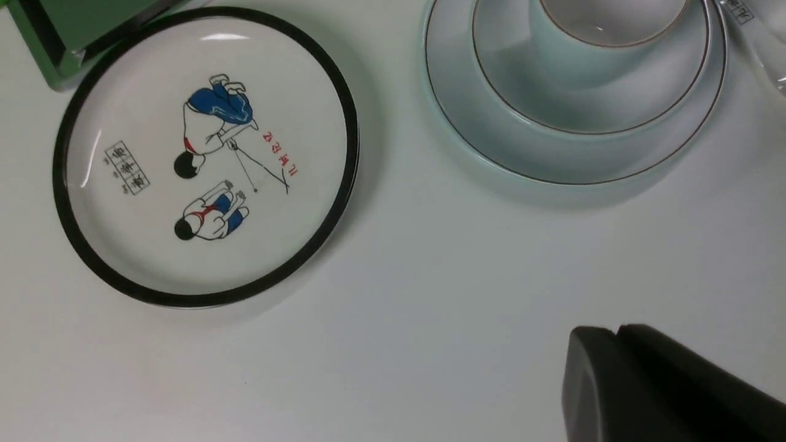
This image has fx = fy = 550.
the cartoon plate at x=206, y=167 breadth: 19 centimeters.
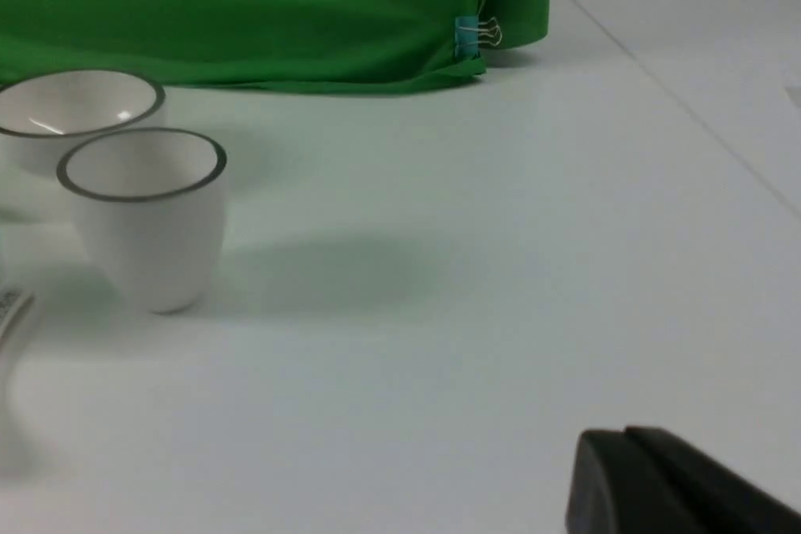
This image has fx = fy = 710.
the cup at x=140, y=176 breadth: 7 centimeters.
